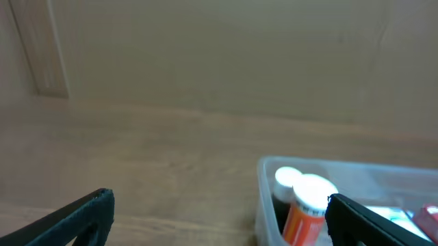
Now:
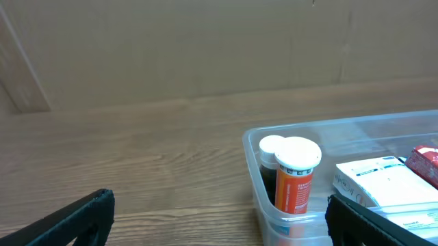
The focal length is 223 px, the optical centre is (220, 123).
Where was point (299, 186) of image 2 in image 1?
[311, 226]
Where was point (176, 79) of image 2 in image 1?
[194, 91]
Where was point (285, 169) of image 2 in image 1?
[301, 207]
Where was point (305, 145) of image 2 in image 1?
[324, 186]
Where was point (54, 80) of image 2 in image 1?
[78, 70]
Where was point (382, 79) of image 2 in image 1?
[393, 127]
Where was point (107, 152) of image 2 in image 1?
[116, 150]
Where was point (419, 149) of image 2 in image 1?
[428, 209]
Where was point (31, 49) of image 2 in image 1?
[64, 38]
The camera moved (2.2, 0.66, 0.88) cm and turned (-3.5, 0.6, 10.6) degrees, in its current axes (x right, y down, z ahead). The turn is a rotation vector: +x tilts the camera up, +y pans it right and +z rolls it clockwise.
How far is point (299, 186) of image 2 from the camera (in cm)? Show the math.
In image 1: (311, 226)
Lens distortion: small
With the camera's turn undone = (311, 226) rotated by (3.5, -0.6, -10.6) degrees = (322, 192)
Parallax in x = 322 − 299 = 23 px
Pixels from centre = 322 − 220 = 102 px
Depth = (focal length × move right − pixels from centre × move ahead) ÷ parallax = (223 × 2.2 − 102 × 0.88) ÷ 23 = (490.6 − 89.76) ÷ 23 = 400.84 ÷ 23 = 17.4 cm
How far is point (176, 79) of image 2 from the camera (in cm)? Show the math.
In image 1: (194, 91)
Lens distortion: small
With the camera's turn undone = (194, 91) rotated by (3.5, -0.6, -10.6) degrees = (185, 83)
Parallax in x = 185 − 176 = 9 px, too small to triangulate
Estimated depth ≈ 59.7 cm
